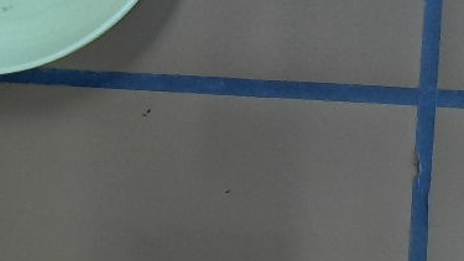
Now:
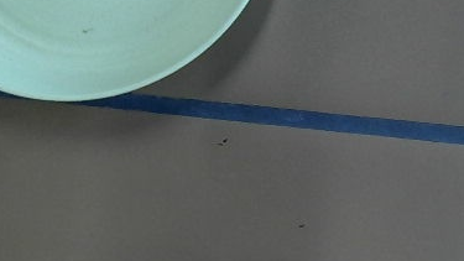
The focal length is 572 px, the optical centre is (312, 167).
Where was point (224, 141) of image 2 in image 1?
[148, 112]
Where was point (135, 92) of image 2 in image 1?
[56, 65]
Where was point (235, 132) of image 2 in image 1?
[159, 103]
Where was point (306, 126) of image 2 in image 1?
[228, 93]
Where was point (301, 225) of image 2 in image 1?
[227, 191]
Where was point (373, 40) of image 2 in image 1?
[289, 5]
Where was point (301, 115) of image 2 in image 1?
[222, 82]
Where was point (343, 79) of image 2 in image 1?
[262, 45]
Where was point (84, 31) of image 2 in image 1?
[4, 9]
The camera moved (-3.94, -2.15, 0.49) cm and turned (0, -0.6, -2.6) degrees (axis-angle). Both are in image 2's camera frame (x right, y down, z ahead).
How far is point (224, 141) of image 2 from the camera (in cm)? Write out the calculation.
In image 1: (148, 112)
Lens distortion: small
With the camera's turn undone = (148, 112) rotated by (0, 0.6, 2.6) degrees = (157, 105)
Disparity in x = 157 - 224 = -67 px
Pixels from centre = 157 - 312 = -155 px
Depth = (focal length · move right - pixels from centre · move ahead) / disparity = (572 · (-3.94) - (-155) · 0.49) / (-67) = (-2253.68 - (-75.95)) / (-67) = -2177.73 / (-67) = 32.5 cm
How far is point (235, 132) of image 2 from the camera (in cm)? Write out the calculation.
In image 1: (159, 103)
Lens distortion: small
With the camera's turn undone = (159, 103) rotated by (0, 0.6, 2.6) degrees = (168, 96)
Disparity in x = 168 - 235 = -67 px
Pixels from centre = 168 - 312 = -144 px
Depth = (focal length · move right - pixels from centre · move ahead) / disparity = (572 · (-3.94) - (-144) · 0.49) / (-67) = (-2253.68 - (-70.56)) / (-67) = -2183.12 / (-67) = 32.6 cm
